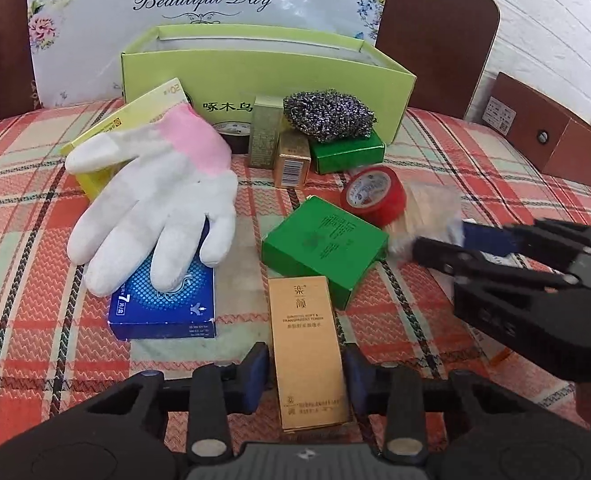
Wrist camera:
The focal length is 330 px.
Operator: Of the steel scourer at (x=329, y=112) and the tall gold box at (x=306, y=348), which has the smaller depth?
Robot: tall gold box
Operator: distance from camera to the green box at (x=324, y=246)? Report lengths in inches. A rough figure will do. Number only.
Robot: 8
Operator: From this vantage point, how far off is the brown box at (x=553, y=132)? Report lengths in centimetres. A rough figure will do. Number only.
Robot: 38
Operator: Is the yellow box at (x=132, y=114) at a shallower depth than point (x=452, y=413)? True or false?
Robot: False.
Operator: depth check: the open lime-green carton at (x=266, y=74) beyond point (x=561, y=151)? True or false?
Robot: False.
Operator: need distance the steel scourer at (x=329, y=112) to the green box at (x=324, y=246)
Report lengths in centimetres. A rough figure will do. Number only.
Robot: 12
